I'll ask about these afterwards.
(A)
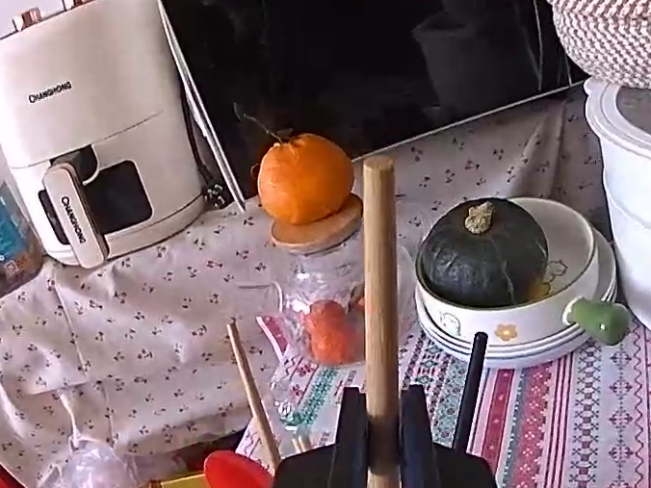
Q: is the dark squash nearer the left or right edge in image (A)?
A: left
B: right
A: B
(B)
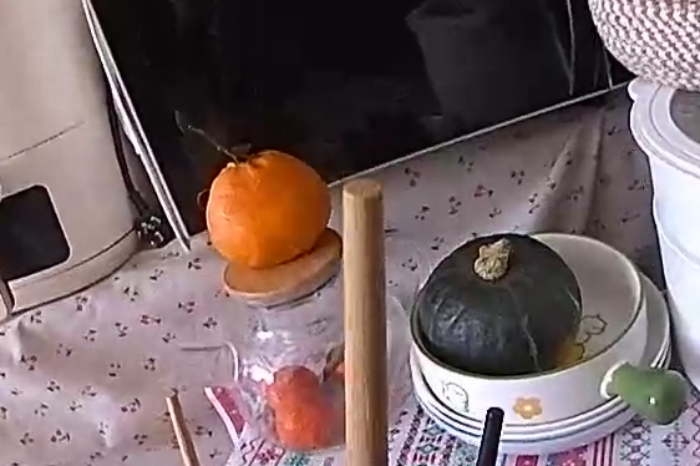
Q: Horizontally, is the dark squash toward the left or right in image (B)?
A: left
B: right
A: B
